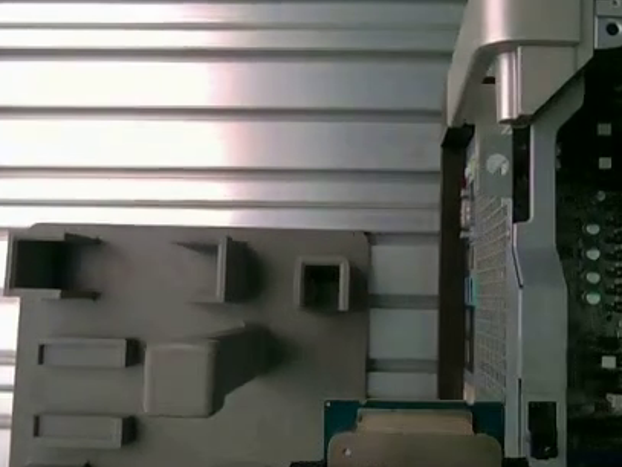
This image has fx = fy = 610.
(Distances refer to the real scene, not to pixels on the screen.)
> how far apart the spot at pixel x=376, y=275 and the spot at pixel x=367, y=125
3.8 in
> Is the spot at pixel x=520, y=58 nearer than 6 in to the camera or not? True or false?
false
> Please tell me the depth of the spot at pixel x=376, y=275 as seen from the camera.
15.0 in
> Is the spot at pixel x=246, y=360 or is the spot at pixel x=549, y=284 the farther one from the camera?
the spot at pixel x=246, y=360
> From where this photo was taken, how far away is the spot at pixel x=77, y=228?
15.8 in
> I want to know how far the spot at pixel x=171, y=58 is from the camera.
16.2 in
> For this image, determine the depth of the spot at pixel x=367, y=125.
15.4 in
